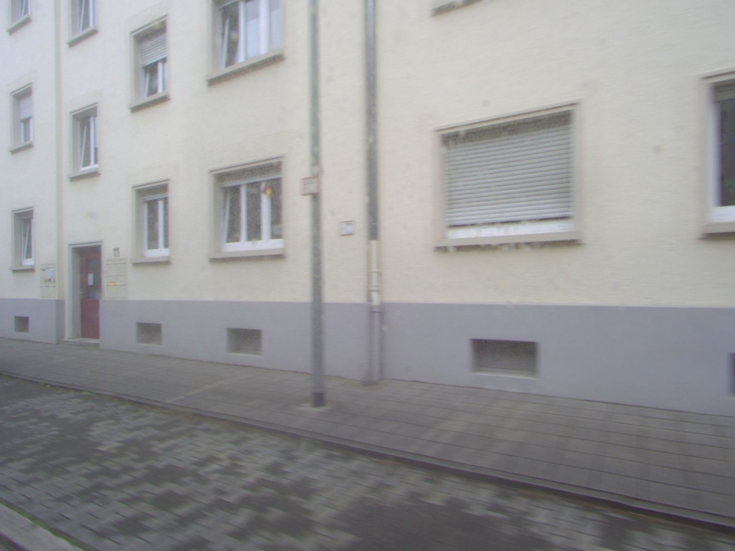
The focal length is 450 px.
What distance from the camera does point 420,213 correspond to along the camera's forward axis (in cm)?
626

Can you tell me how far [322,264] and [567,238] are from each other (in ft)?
9.32

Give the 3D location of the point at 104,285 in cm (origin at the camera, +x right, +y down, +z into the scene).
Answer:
(-592, 23, 1025)

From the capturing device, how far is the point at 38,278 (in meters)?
11.6

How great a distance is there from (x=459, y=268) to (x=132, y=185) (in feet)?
23.9

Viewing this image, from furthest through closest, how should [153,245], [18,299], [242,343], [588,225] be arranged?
[18,299], [153,245], [242,343], [588,225]

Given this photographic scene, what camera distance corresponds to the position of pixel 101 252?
35.1ft

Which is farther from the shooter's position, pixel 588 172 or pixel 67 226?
pixel 67 226

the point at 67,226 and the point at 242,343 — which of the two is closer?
the point at 242,343

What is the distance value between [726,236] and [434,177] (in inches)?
129

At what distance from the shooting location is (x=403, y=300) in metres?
6.40

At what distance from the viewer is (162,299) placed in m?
8.92

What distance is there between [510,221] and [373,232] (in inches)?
74.2

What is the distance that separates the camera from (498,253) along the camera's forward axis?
18.7ft

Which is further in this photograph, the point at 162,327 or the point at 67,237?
the point at 67,237

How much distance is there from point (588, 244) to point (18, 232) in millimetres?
14019

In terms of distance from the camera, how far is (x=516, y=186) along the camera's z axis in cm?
571

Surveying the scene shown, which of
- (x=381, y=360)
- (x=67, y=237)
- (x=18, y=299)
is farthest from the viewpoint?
(x=18, y=299)

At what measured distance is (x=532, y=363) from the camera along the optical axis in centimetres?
560

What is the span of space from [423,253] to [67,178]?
9670 millimetres

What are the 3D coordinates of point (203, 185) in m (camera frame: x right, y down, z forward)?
(-3.00, -1.58, 8.33)

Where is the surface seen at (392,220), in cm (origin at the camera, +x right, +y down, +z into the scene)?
(37, -75, 648)

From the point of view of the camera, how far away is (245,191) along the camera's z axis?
317 inches
